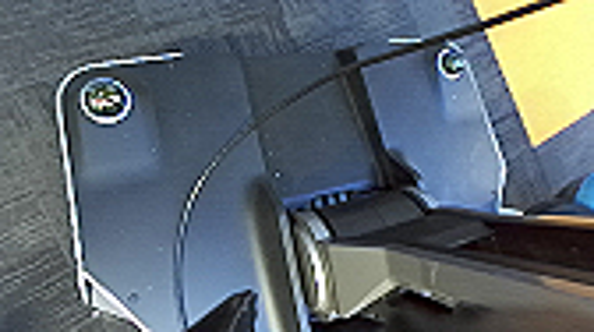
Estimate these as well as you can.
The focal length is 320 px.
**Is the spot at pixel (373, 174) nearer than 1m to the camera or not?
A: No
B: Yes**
B

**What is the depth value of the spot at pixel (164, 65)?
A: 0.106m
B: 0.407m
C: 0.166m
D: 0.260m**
B

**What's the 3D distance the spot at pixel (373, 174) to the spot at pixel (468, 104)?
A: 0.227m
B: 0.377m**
A

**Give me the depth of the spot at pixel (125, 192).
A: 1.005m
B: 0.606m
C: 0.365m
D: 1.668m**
C

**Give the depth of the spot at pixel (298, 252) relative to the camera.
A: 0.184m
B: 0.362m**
B

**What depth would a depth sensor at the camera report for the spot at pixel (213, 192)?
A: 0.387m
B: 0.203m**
A

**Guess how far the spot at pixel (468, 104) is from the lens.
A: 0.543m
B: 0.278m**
A

